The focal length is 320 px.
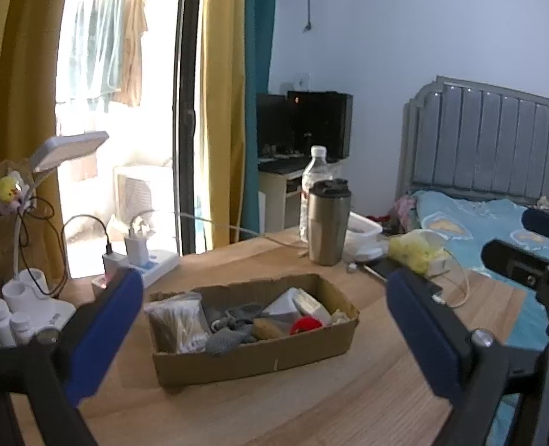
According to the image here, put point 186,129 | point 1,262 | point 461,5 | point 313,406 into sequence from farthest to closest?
point 461,5, point 186,129, point 1,262, point 313,406

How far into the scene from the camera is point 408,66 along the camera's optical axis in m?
1.96

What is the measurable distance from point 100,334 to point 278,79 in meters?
2.42

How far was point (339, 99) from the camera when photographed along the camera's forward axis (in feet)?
6.31

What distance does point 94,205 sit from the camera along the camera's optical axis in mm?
2064

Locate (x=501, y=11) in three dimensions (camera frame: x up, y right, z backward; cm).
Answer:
(152.8, 178.1, -150.8)

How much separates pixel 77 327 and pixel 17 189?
1.595 feet

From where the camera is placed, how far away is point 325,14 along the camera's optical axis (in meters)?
1.99

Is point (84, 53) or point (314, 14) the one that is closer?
point (84, 53)

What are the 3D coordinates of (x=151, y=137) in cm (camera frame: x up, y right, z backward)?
(49.8, -73.0, -171.7)

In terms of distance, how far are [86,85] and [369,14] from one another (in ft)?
6.64

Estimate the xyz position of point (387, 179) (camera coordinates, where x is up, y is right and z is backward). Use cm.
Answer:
(31.6, 86.5, -228.8)

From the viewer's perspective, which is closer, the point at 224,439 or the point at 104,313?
the point at 104,313

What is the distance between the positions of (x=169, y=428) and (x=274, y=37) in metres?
2.49

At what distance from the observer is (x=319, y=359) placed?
0.39m

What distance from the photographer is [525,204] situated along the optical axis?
1.93m

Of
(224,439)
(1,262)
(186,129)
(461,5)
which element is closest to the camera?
(224,439)

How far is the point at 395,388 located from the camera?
13.37 inches

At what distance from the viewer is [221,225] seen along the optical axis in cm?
126.5

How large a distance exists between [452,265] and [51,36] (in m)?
0.98

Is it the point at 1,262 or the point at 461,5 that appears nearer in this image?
the point at 1,262

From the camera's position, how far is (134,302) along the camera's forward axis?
10.9 cm

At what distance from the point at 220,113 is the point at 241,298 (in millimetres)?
852
